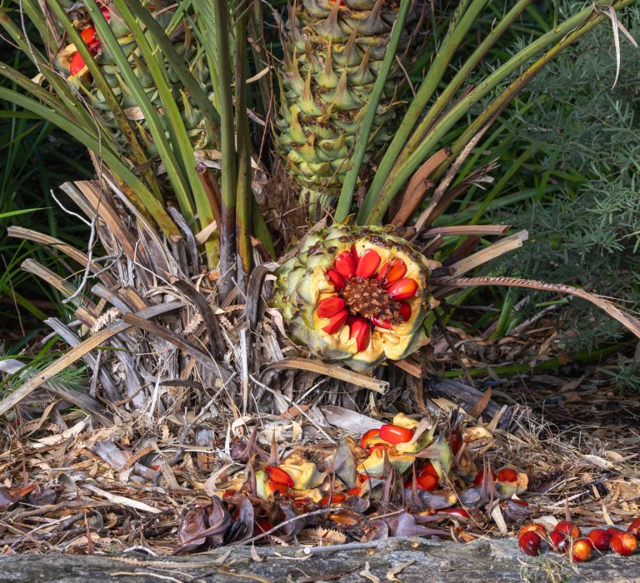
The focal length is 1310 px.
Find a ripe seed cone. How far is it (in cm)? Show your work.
Position in the image: (359, 296)
Edge pixels: (277, 276), (426, 315)
Apparent span = √((426 − 277)² + (315 − 276)²) = 154 px
Real span ≈ 17.0 cm
Depth = focal length × real span ÷ apparent span = 1310 × 17.0 ÷ 154 = 144.6 cm
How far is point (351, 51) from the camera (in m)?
1.516
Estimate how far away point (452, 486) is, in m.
1.420
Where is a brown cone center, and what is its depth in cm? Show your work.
Position in the image: (370, 300)
Edge pixels: (344, 286), (402, 320)
Apparent span = √((402 − 344)² + (320 − 286)²) = 67 px
Real span ≈ 7.4 cm
Depth = focal length × real span ÷ apparent span = 1310 × 7.4 ÷ 67 = 144.7 cm
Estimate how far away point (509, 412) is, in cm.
162.7
